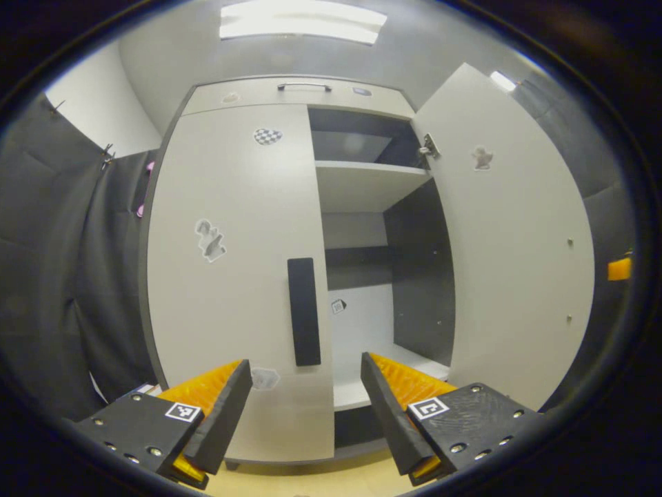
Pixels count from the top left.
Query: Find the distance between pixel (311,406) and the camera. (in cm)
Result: 24.4 centimeters.
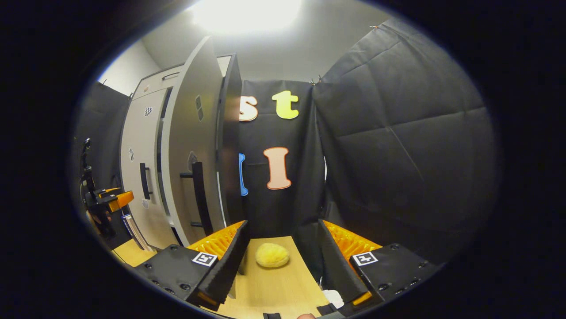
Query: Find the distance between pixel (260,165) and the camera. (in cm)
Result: 99.0 centimeters.
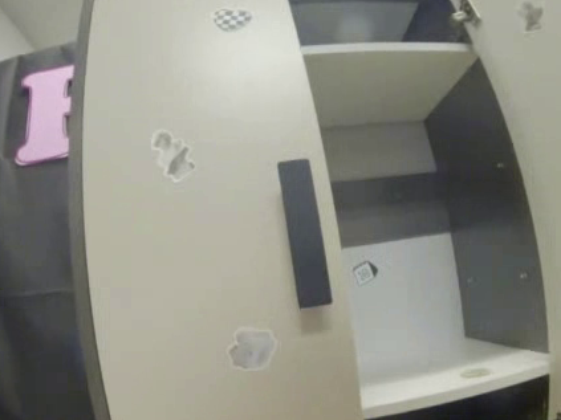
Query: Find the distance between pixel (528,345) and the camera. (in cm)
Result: 48.4 centimeters.
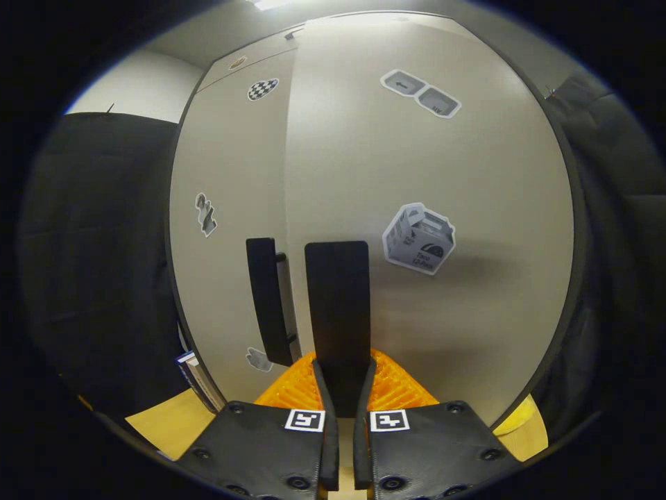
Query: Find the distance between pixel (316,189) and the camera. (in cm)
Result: 15.9 centimeters.
